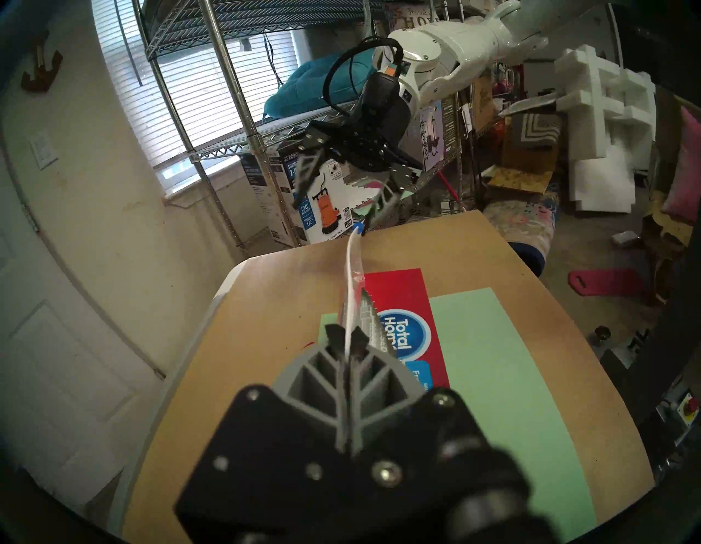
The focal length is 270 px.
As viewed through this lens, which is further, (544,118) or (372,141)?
(544,118)

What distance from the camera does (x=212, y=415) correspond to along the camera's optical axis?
0.854ft

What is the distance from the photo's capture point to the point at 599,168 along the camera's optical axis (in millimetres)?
1491

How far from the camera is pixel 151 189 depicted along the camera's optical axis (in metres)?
0.817

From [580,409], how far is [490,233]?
0.288 metres

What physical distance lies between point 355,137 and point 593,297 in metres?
1.489

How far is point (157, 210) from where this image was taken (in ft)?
2.774

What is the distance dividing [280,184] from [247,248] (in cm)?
47.3

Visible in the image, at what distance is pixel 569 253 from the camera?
1433 millimetres

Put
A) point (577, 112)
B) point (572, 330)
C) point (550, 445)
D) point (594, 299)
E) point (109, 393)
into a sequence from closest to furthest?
point (550, 445) < point (572, 330) < point (109, 393) < point (594, 299) < point (577, 112)

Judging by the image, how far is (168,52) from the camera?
2.203 feet

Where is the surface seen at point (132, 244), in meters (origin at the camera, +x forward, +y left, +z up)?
(0.810, 0.734, 0.088)

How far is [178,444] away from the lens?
236mm

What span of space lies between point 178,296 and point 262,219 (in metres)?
0.463

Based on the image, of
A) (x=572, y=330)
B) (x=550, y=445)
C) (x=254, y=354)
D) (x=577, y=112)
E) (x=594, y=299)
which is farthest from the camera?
(x=577, y=112)

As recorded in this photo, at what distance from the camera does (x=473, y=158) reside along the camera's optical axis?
154.0 centimetres

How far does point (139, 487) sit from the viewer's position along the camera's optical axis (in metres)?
0.197

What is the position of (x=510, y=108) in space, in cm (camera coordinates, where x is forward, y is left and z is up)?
(174.7, -118.5, 118.9)

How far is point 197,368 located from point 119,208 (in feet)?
2.536

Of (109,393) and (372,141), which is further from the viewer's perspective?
(109,393)

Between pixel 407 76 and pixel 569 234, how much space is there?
1869 millimetres

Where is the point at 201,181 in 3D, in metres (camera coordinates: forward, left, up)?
(0.893, 0.524, 0.316)

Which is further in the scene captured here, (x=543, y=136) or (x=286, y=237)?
(x=543, y=136)
